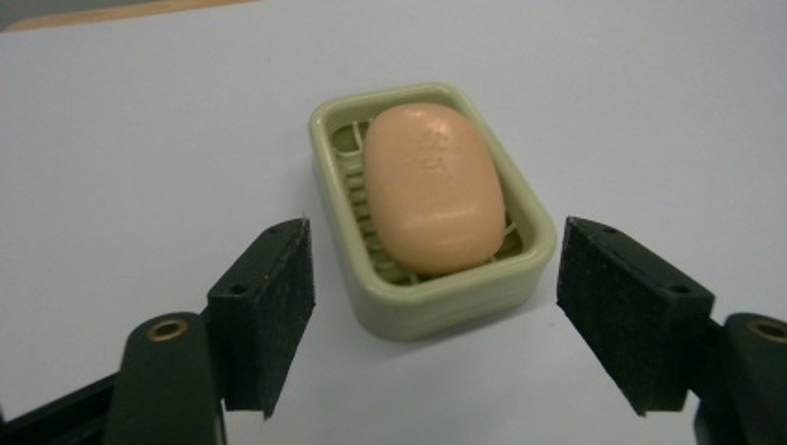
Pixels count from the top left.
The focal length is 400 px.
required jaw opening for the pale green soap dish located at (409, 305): 3 inches
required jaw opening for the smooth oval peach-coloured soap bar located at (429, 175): 2 inches
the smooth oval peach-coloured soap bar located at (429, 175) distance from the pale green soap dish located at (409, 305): 2 inches
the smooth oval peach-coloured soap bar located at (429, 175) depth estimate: 6 inches
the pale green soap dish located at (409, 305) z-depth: 6 inches
